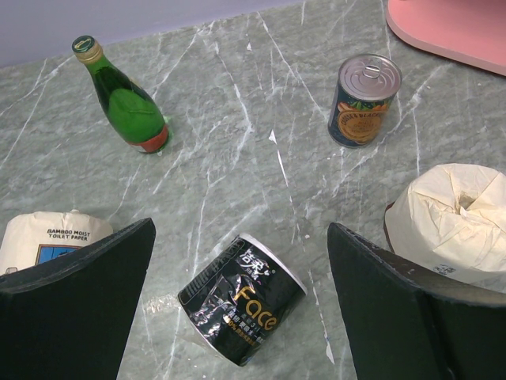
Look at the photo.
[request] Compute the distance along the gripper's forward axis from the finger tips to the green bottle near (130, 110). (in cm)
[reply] 25.3
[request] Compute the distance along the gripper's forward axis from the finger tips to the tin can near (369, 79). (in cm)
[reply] 26.0
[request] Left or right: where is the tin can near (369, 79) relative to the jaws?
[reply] right
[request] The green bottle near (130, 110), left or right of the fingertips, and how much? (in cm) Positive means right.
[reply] -15.5
